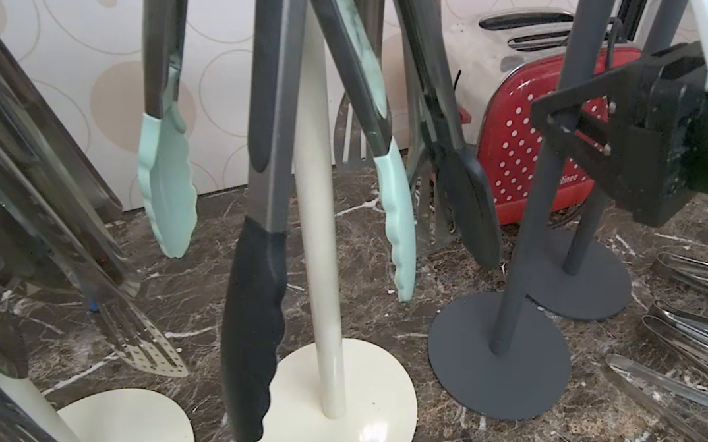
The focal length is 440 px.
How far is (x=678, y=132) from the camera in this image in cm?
17.6

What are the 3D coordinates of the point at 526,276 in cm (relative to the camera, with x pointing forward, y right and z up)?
(34.0, 14.1, -4.3)

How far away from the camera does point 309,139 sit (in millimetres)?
219

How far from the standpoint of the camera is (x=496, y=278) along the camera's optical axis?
480mm

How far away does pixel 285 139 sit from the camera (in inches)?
5.84

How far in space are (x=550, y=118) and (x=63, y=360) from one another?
447 mm

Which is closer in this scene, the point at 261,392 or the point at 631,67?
the point at 261,392

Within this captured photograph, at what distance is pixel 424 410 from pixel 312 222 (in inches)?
8.32

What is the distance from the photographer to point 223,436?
37.0cm

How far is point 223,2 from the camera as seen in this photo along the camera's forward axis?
1.810 ft

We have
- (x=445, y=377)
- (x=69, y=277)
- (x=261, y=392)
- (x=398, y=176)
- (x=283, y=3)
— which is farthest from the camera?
(x=445, y=377)

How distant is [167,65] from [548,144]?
0.21m

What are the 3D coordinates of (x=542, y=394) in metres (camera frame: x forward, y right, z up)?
(0.366, 0.170, -0.147)

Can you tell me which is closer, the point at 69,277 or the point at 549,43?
the point at 69,277

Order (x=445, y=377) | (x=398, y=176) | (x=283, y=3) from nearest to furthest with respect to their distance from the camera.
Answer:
(x=283, y=3)
(x=398, y=176)
(x=445, y=377)

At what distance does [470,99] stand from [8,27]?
45.3 cm

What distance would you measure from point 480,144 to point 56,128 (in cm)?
37.2

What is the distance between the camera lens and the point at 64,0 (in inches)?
19.91

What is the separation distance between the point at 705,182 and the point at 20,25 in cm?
59.4

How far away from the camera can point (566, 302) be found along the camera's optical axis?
44.3cm

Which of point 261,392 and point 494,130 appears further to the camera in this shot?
point 494,130

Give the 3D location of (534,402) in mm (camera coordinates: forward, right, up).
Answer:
(362, 160, -152)

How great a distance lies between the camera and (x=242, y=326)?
164 mm
